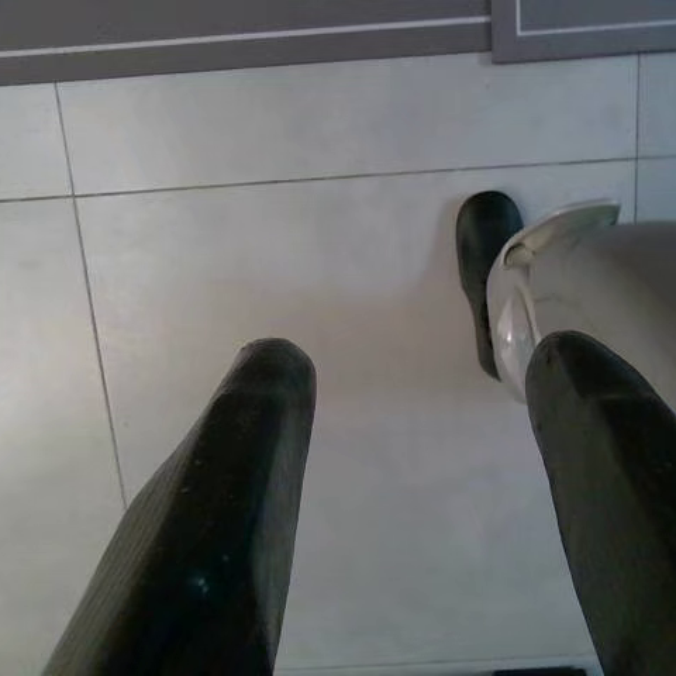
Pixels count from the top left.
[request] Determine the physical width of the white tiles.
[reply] 10.4 cm
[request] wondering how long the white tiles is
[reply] 56.8 cm
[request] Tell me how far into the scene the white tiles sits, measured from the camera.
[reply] 56.2 cm
